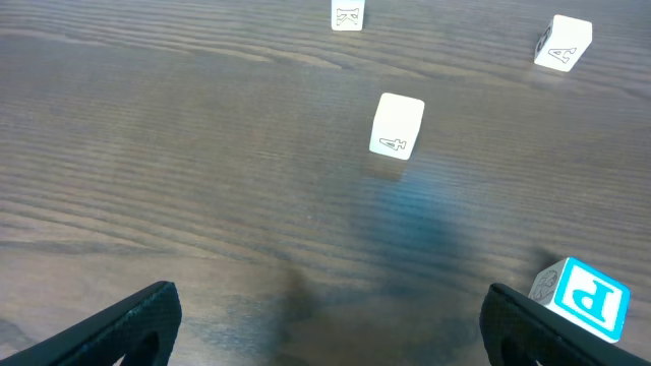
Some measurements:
| remaining stroke from the fingertips to the block at (573, 289) | 49 millimetres |
| the block at (573, 289) left/right of gripper | right |
